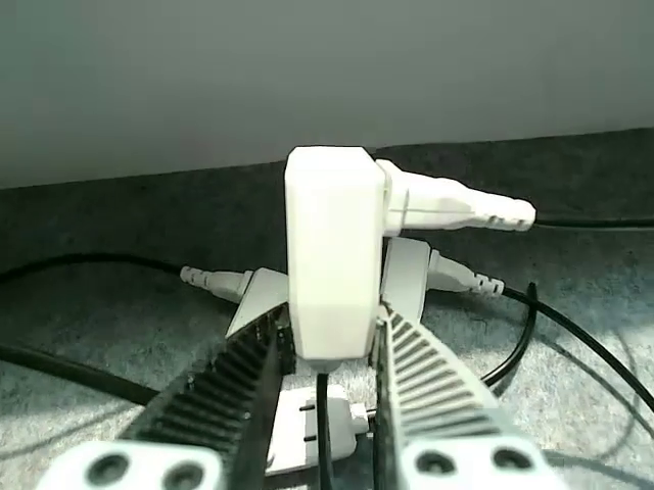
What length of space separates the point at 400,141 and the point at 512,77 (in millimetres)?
80

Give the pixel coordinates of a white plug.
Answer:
(450, 209)

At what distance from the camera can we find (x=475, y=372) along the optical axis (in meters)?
0.24

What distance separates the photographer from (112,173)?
311 mm

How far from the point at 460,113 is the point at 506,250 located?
9.7 centimetres

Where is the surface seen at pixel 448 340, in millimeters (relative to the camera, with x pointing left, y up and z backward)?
(-65, -51, -250)

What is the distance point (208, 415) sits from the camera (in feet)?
0.29

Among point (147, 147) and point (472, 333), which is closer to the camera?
point (472, 333)

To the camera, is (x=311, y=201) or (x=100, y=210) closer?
(x=311, y=201)

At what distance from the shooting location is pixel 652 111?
0.33 m

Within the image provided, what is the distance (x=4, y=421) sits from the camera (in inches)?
8.92

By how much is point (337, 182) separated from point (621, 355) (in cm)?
21.6

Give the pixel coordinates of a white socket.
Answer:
[333,246]

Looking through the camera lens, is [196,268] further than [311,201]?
Yes

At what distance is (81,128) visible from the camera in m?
0.28

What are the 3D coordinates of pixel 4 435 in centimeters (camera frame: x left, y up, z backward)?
(15.7, -9.2, -22.3)

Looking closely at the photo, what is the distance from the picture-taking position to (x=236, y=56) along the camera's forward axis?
9.94 inches

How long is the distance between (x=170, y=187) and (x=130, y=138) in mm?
38

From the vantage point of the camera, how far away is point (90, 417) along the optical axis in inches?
8.98
